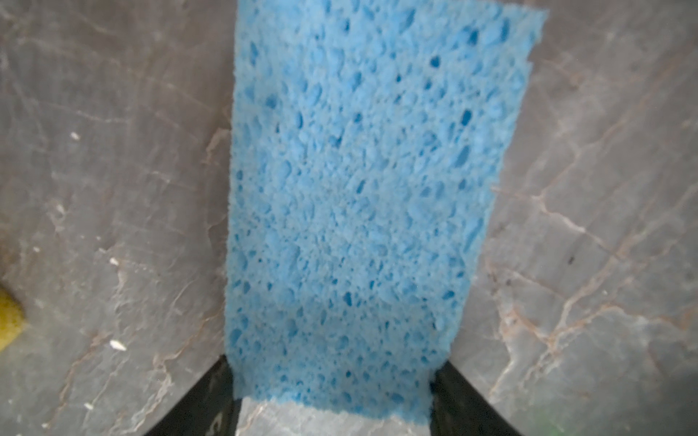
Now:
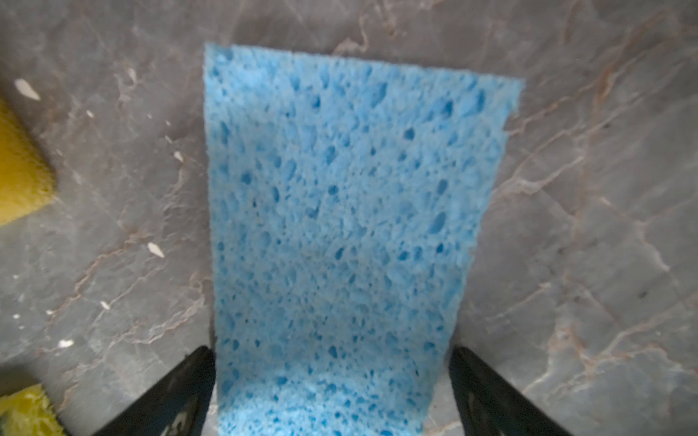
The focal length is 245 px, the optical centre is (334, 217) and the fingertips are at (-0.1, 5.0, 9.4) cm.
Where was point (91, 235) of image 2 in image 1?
[61, 348]
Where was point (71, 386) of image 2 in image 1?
out of view
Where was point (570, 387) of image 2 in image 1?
[541, 368]
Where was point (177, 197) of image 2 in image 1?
[122, 295]
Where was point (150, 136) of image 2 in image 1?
[87, 253]
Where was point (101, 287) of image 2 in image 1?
[81, 391]
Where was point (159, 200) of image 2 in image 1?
[109, 302]
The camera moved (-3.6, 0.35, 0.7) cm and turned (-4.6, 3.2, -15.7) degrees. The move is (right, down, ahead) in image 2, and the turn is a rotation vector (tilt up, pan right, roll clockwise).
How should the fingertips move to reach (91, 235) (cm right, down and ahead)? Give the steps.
Match in image 1: (61, 348)
Lens distortion: small
Without the rotation = (61, 348) rotated by (4.6, -3.2, 15.7) degrees = (12, 250)
Disparity in x = 12 − 91 = -79 px
Pixels from centre = 12 − 334 = -322 px
Depth = (focal length × move right − pixels from centre × move ahead) / disparity = (245 × (-3.6) − (-322) × 0.7) / (-79) = (-882 − (-225.4)) / (-79) = -656.6 / (-79) = 8.3 cm
Right of the camera = (x − centre x) × depth / focal length = (91 − 334) × 8.3 / 245 = -8.2 cm
Down from the camera = (y − centre y) × depth / focal length = (235 − 217) × 8.3 / 245 = 0.6 cm
Offset = (right, down, depth) − fingertips = (-8.2, 0.6, 8.3) − (-0.1, 5.0, 9.4) = (-8.1, -4.4, -1.1) cm
Is that point where the fingertips would close? no
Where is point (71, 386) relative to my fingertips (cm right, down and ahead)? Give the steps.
Match in image 1: out of view, so can't triangulate
Depth by eye ≈ 10.5 cm
Right of the camera ≈ -11.3 cm
Down from the camera ≈ 6.8 cm
Offset = (right, down, depth) − fingertips = (-11.3, 6.8, 10.5) − (-0.1, 5.0, 9.4) = (-11.2, 1.8, 1.1) cm
Is that point where the fingertips would close? no
